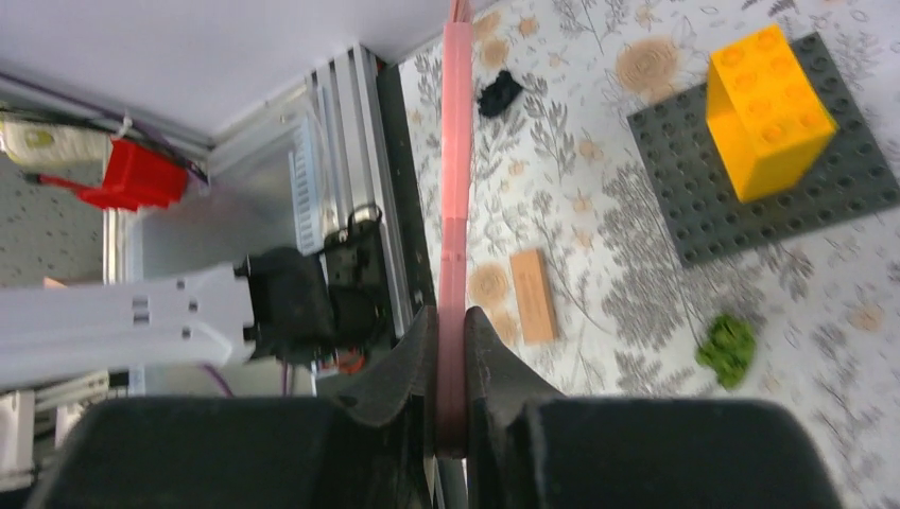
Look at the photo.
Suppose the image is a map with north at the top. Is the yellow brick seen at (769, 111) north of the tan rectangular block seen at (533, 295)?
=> Yes
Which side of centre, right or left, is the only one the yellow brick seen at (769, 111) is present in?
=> Right
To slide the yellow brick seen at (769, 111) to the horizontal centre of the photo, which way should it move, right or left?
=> Left
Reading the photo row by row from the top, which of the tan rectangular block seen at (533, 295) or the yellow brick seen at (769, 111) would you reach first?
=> The yellow brick
